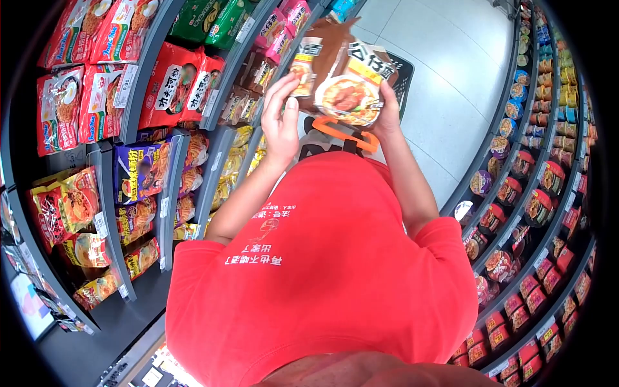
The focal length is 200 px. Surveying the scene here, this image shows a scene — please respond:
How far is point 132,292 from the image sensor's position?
1.880 feet

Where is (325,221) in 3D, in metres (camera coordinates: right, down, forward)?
(0.038, 0.044, 0.281)

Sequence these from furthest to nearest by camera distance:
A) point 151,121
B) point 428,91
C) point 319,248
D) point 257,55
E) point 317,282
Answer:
point 428,91 > point 257,55 > point 151,121 > point 319,248 > point 317,282

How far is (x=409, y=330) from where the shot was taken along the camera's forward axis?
13.7cm

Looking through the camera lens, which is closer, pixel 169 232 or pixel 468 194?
pixel 169 232

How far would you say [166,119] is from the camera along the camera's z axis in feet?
1.546

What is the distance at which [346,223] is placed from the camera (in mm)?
271

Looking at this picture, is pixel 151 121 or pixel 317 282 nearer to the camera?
pixel 317 282

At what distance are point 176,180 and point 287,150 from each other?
1.732 ft

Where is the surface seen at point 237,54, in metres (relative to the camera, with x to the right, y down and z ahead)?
(-0.208, -0.467, 0.532)

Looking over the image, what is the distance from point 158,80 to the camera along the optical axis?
14.21 inches

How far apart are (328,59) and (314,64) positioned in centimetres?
2.7

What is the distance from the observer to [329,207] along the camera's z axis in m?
0.311

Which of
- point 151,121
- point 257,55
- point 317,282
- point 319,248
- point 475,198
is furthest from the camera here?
point 475,198

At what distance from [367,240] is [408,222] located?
235 mm

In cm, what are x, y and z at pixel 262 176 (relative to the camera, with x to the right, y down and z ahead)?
(-6.7, -2.8, 36.3)

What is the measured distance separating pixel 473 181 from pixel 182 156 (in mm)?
1674

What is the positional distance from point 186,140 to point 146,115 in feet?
0.591

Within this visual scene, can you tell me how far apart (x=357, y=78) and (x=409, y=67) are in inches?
28.58

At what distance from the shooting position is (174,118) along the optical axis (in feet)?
1.631

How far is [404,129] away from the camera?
1190 mm

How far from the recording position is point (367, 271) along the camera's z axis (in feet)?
0.636

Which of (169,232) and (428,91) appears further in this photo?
(428,91)
